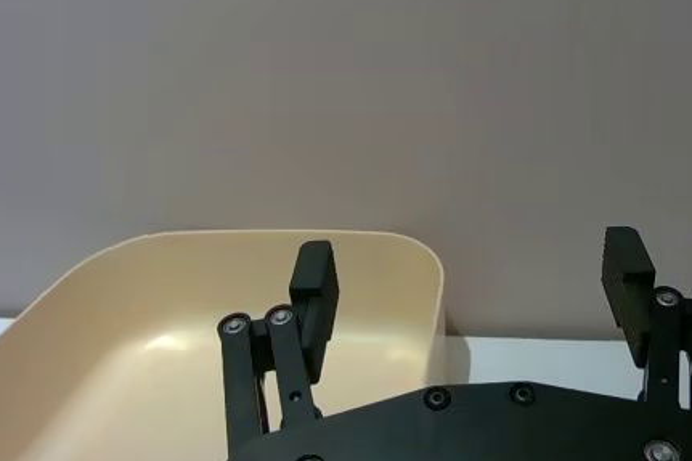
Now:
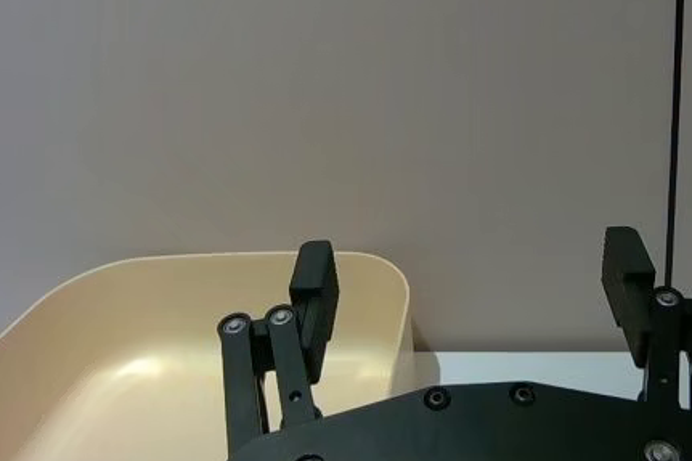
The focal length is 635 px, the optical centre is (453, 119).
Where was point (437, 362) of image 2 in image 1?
[467, 347]
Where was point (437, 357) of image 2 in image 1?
[467, 342]
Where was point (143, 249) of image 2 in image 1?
[167, 226]
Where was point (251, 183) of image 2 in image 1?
[280, 160]
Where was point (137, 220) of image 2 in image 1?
[161, 196]
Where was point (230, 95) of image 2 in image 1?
[260, 67]
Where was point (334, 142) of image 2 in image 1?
[368, 118]
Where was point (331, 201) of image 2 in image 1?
[362, 180]
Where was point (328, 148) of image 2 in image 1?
[361, 124]
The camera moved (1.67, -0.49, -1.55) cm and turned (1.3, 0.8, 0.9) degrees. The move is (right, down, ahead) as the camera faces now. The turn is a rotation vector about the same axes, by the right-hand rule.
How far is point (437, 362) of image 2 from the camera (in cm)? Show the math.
Same point in image 1: (467, 347)
Lens distortion: small
Without the rotation = (467, 347) rotated by (-1.3, -0.8, -0.9) degrees = (462, 363)
Shift in x = 462 - 437 = 25 px
Pixels from centre = 462 - 453 = 9 px
Depth = (focal length * move right - pixels from centre * move ahead) / shift = (635 * 1.67 - 9 * (-1.55)) / 25 = (1060.45 - (-13.95)) / 25 = 1074.4 / 25 = 43.0 cm
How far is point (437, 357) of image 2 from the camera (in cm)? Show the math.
Same point in image 1: (467, 342)
Lens distortion: small
Without the rotation = (467, 342) rotated by (-1.3, -0.8, -0.9) degrees = (462, 358)
Shift in x = 462 - 437 = 25 px
Pixels from centre = 462 - 453 = 9 px
Depth = (focal length * move right - pixels from centre * move ahead) / shift = (635 * 1.67 - 9 * (-1.55)) / 25 = (1060.45 - (-13.95)) / 25 = 1074.4 / 25 = 43.0 cm
